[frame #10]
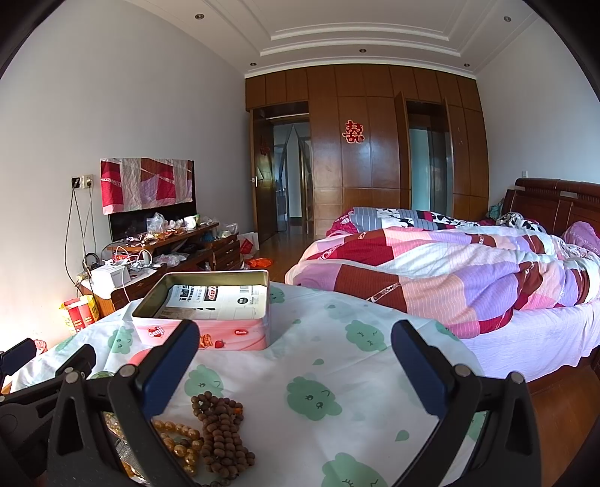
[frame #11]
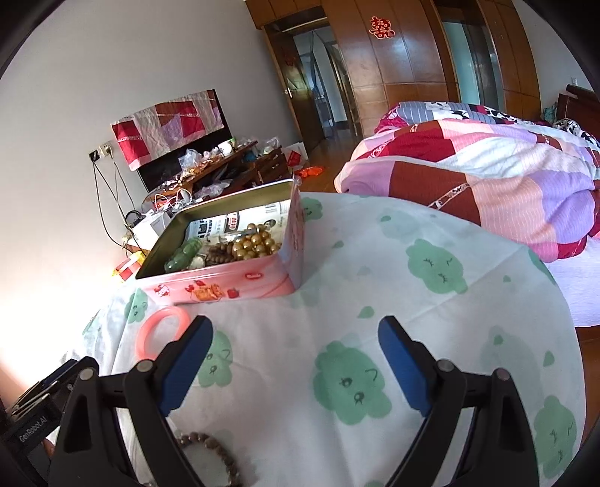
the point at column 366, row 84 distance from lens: 7 ft
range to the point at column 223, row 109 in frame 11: 6 ft
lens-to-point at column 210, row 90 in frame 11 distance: 5 ft
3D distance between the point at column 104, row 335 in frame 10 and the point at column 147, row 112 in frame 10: 6 ft
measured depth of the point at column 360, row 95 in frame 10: 8 ft
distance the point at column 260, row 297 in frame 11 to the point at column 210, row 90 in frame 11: 6 ft
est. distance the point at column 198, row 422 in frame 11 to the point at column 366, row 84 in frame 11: 10 ft
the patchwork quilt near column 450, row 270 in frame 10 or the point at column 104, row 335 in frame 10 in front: the point at column 104, row 335 in frame 10
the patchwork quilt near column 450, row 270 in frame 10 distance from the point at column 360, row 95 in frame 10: 10 ft
